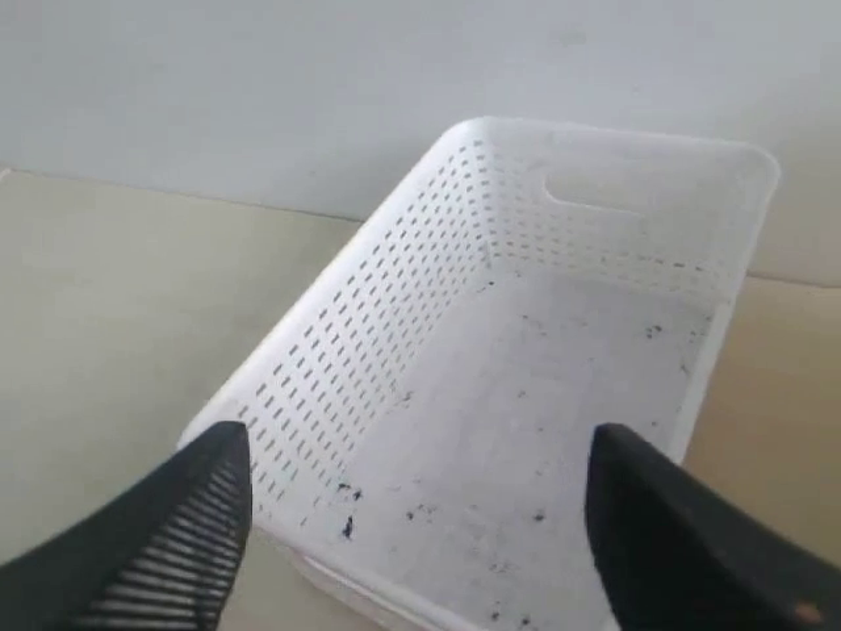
Which side would I find the basket at pixel (539, 289) on relative to my fingers, left or right?
Answer: right
How far does the TCP still need to travel forward to reach the level of the basket at pixel (539, 289) (inches)? Just the number.
Answer: 9.0
